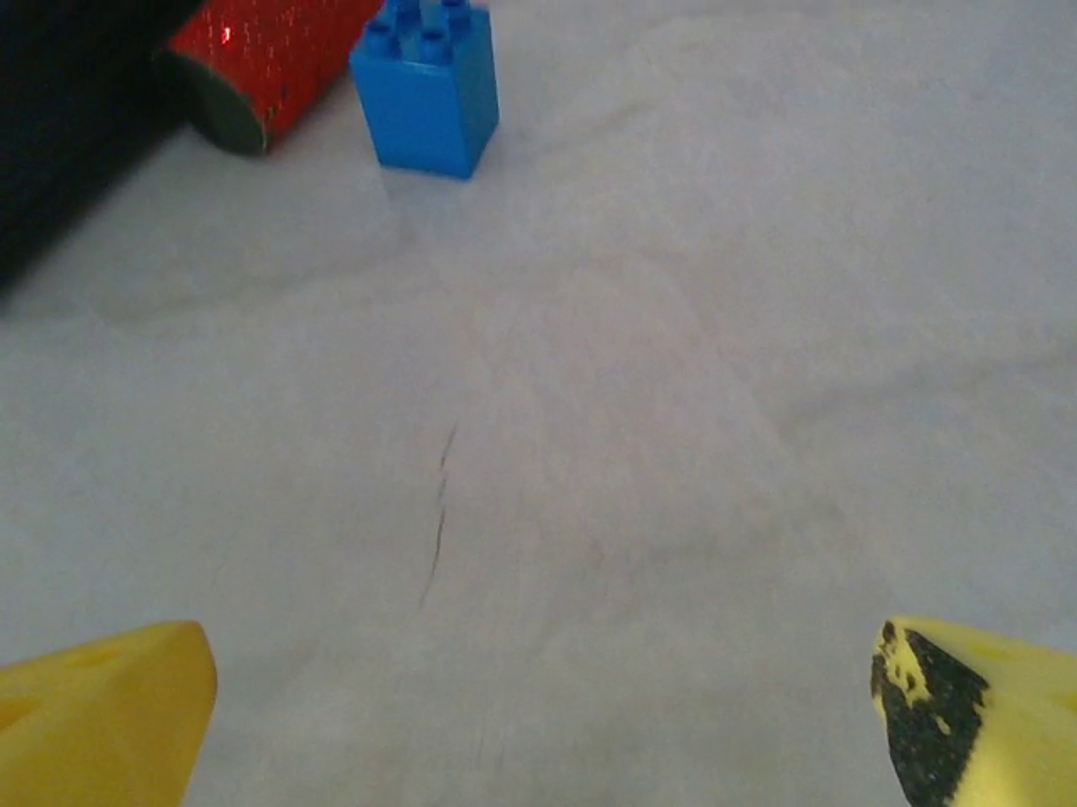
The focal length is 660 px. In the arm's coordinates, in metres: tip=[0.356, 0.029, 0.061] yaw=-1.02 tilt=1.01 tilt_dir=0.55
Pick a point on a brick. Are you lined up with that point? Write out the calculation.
Brick: at (429, 84)
Spot straight below the gripper: (544, 702)
Offset right in the image ≈ -0.029 m
Offset up in the image ≈ 0.154 m
Image right, in the arm's axes = (cos(yaw), sin(yaw)) = (cos(-1.02), sin(-1.02)) = (0.523, -0.852)
Image up, in the arm's axes = (-sin(yaw), cos(yaw)) = (0.852, 0.523)
Move = offset right * image right + offset up * image up = -0.029 * (0.523, -0.852) + 0.154 * (0.852, 0.523) = (0.116, 0.105) m
Target = tip + move = (0.356, 0.029) + (0.116, 0.105) = (0.472, 0.134) m
Length of the move = sqrt(0.116^2 + 0.105^2) = 0.156 m
Lined up (within 0.02 m)? 0.156 >= 0.02, so no
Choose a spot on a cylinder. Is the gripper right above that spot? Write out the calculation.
Cylinder: at (278, 59)
Spot straight below the gripper: (544, 702)
Offset right in the image ≈ -0.078 m
Offset up in the image ≈ 0.178 m
Image right, in the arm's axes = (cos(yaw), sin(yaw)) = (cos(-1.02), sin(-1.02)) = (0.523, -0.852)
Image up, in the arm's axes = (-sin(yaw), cos(yaw)) = (0.852, 0.523)
Move = offset right * image right + offset up * image up = -0.078 * (0.523, -0.852) + 0.178 * (0.852, 0.523) = (0.111, 0.160) m
Target = tip + move = (0.356, 0.029) + (0.111, 0.160) = (0.467, 0.189) m
Length of the move = sqrt(0.111^2 + 0.160^2) = 0.195 m
Lined up (within 0.02 m)? 0.195 >= 0.02, so no
